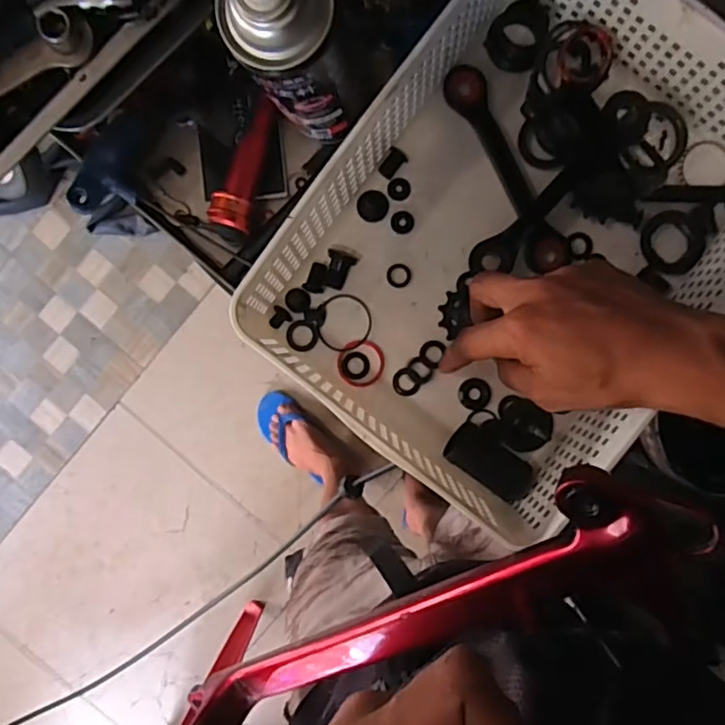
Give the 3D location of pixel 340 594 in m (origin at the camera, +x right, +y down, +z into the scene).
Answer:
(-0.023, 0.242, 0.617)

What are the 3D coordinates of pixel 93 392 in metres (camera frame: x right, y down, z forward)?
(-0.615, 0.069, 1.352)

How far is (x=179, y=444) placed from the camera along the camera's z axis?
1363mm

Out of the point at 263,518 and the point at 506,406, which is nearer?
the point at 506,406

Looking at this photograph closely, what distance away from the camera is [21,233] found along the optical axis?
135.2 centimetres

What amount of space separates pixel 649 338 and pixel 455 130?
0.704 feet

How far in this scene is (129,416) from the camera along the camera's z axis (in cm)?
136.9

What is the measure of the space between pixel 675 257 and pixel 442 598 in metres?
0.293

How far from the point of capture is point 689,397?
30.8 cm

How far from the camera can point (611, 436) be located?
1.221 ft

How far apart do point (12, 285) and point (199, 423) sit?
0.530 meters

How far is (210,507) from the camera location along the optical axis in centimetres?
137.6

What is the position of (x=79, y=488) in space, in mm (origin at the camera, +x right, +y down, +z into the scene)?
(-650, 289, 1358)

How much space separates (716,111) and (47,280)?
52.65 inches

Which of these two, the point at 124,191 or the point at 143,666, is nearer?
the point at 124,191

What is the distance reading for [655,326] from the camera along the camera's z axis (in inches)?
12.41

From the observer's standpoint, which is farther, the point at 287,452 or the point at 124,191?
the point at 287,452

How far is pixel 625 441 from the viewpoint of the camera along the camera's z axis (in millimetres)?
358

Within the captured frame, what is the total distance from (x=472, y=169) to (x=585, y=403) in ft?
0.644

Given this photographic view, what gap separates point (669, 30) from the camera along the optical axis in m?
0.376

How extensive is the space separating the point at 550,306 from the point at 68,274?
4.201ft
